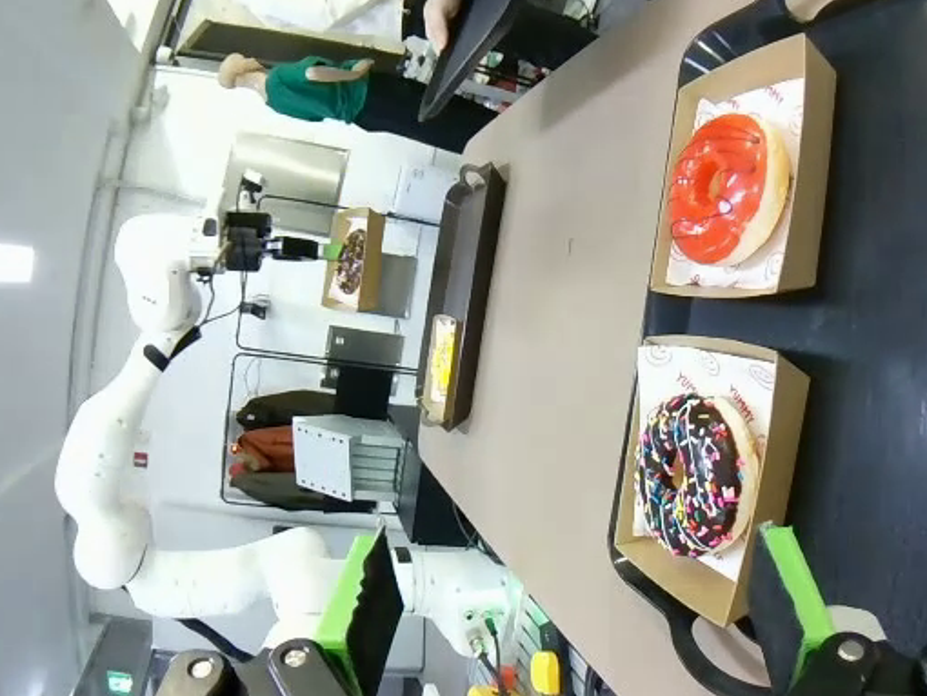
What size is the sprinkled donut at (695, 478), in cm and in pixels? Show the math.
Real size ≈ 8.9 cm
Opposite edges: (686, 554), (706, 399)
Apparent size = √((706 - 686)² + (554 - 399)²) = 156 px
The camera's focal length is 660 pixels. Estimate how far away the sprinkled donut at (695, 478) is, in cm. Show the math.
Distance from the camera = focal length · real size / apparent size = 660 · 8.9 / 156 = 37.7 cm
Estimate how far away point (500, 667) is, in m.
0.976
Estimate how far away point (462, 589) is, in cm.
103.5
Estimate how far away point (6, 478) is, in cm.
254.3
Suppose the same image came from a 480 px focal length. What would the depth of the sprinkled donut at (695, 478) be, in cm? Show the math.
Distance from the camera = focal length · real size / apparent size = 480 · 8.9 / 156 = 27.4 cm
